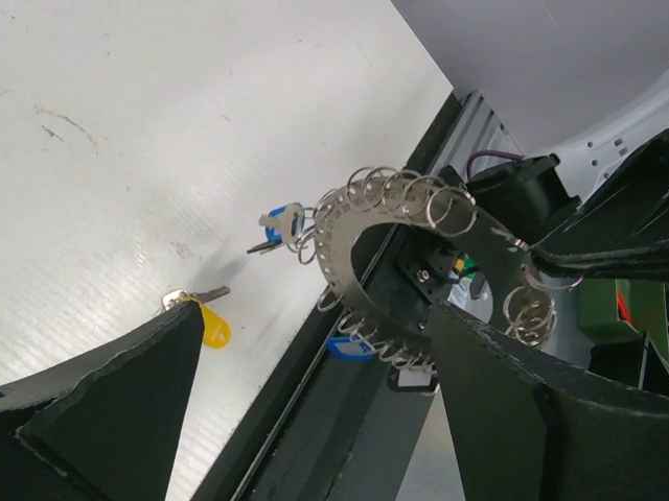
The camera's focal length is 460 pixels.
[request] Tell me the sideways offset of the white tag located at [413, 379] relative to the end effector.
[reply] right: 59 mm
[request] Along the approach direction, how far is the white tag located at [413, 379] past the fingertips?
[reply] 42 mm
